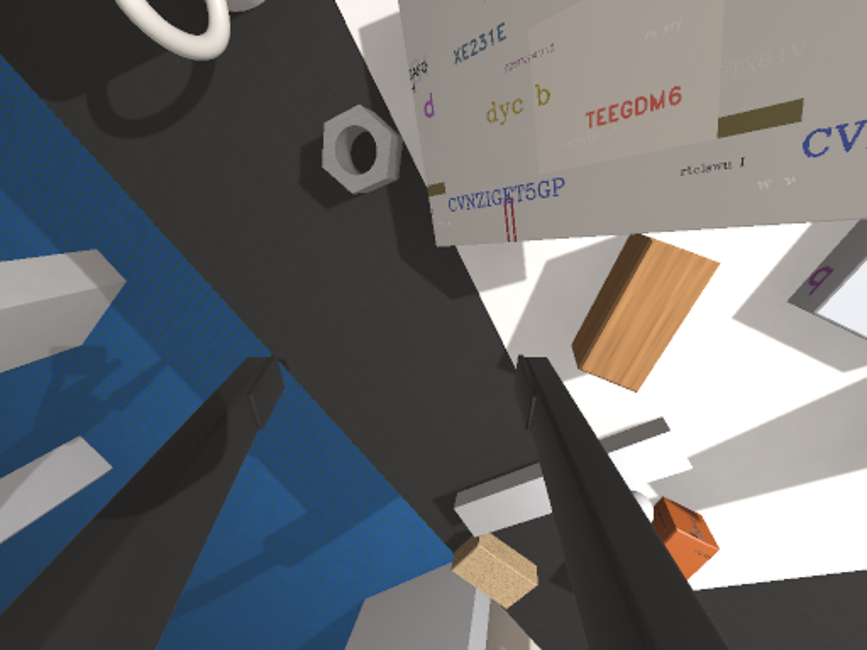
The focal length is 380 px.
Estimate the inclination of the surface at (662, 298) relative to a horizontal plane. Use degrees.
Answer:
0 degrees
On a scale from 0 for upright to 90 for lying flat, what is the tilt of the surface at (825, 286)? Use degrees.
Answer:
1 degree
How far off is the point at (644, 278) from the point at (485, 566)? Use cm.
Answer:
24cm
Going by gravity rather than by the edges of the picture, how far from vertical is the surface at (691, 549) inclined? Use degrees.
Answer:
89 degrees
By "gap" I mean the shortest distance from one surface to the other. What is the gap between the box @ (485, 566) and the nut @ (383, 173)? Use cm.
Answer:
26cm
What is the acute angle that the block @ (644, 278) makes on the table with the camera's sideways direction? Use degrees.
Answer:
71 degrees
